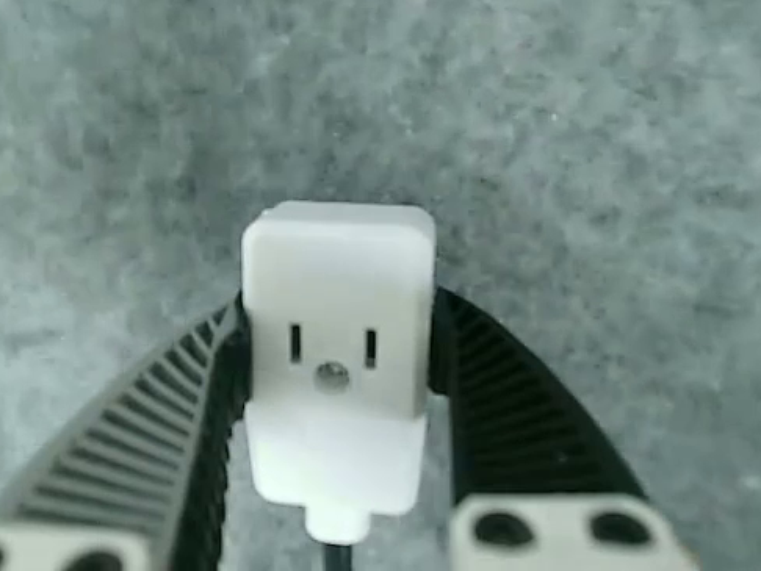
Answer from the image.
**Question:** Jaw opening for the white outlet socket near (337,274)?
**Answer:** roughly 3.0 centimeters

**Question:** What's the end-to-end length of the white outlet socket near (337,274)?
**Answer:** roughly 6.0 centimeters

